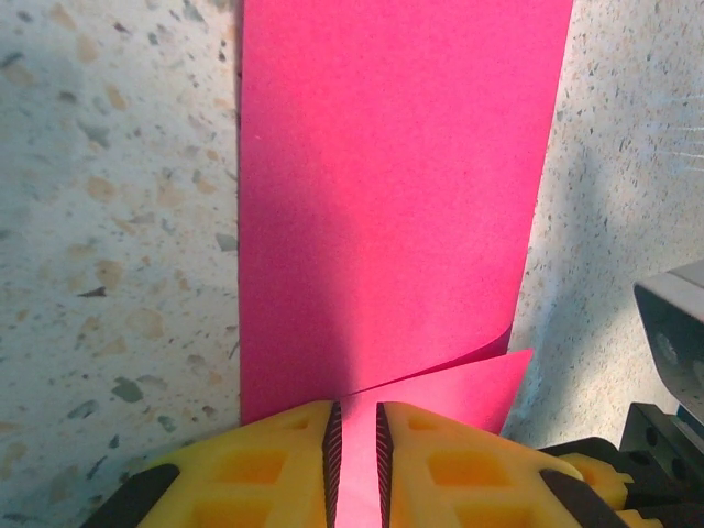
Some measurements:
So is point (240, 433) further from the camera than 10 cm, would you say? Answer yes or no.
no
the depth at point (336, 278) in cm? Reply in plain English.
8.6 cm, roughly.
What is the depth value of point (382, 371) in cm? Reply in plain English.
The depth is 10.3 cm.
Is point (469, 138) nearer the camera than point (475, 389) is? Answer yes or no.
yes
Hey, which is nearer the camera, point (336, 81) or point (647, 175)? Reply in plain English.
Point (336, 81) is nearer the lens.
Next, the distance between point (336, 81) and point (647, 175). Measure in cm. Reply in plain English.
It's about 20.0 cm.
